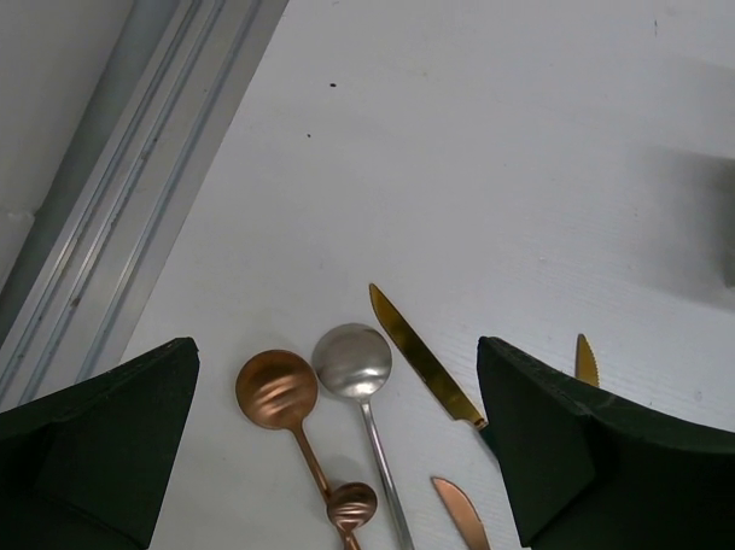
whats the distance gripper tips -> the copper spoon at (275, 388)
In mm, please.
Approximately 143 millimeters
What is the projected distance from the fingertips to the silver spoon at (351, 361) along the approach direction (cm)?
Approximately 7.3 centimeters
